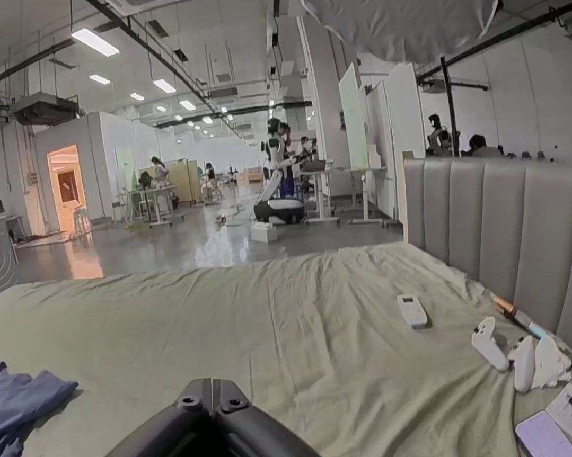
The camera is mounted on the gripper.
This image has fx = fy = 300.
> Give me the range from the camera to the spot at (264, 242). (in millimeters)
Around 3442 millimeters.
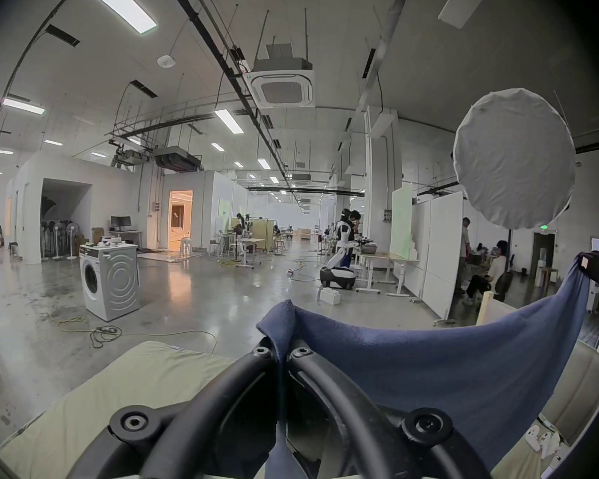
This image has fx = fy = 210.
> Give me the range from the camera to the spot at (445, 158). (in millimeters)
Around 6147 millimeters.
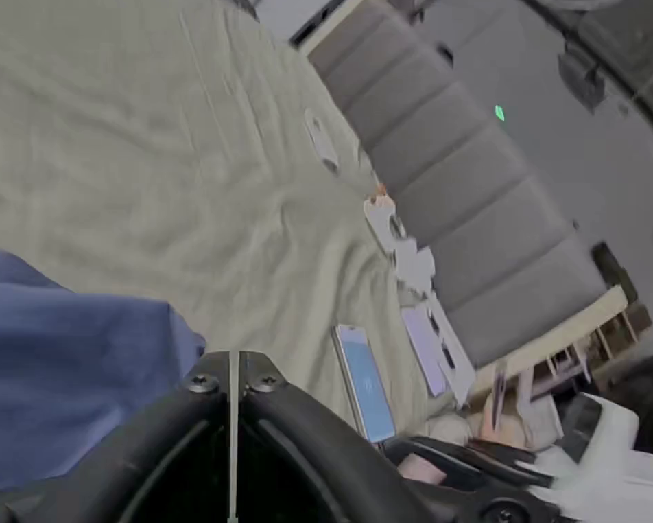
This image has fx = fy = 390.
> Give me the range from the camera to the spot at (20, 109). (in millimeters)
Around 249 millimeters.
